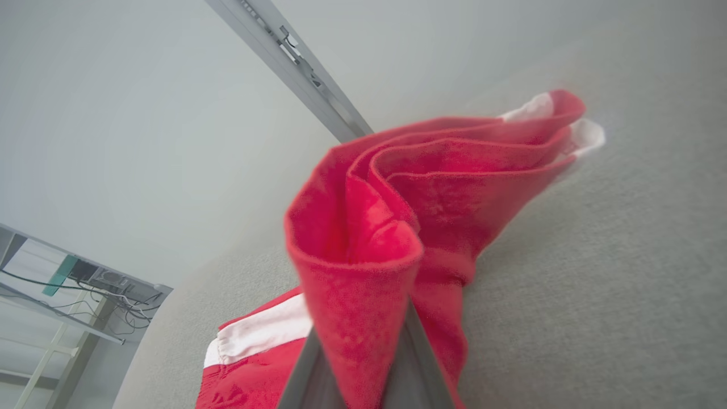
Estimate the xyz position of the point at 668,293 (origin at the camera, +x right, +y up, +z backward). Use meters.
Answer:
(0.118, -0.026, -0.102)

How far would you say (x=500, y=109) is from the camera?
0.226 meters

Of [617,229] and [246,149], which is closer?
[617,229]

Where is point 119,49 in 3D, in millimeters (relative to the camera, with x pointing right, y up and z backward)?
(-448, 325, -493)

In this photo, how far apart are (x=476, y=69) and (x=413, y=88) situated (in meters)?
0.117

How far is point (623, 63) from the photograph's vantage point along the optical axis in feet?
0.541

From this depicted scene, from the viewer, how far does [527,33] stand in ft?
1.511

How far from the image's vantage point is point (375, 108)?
57.1 cm

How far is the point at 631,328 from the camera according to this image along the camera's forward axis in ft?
0.344

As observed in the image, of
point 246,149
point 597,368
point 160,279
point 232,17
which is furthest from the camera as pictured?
point 160,279

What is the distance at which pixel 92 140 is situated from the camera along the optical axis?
24.39 inches

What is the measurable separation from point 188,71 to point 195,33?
0.071 meters

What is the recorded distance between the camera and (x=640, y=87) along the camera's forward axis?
14.9cm

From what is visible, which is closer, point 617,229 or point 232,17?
point 617,229

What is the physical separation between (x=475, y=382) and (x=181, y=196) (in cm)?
82.9

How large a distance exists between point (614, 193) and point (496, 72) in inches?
18.81

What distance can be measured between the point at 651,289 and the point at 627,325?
0.017m

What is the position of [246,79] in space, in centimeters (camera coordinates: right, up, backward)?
(-22.4, 28.2, -53.2)

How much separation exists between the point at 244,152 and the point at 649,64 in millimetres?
671

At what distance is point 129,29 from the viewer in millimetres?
470

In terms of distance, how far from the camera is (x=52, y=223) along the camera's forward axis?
0.794m

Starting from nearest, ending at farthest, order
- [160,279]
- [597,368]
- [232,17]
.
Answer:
[597,368], [232,17], [160,279]

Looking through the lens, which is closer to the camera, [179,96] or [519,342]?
[519,342]
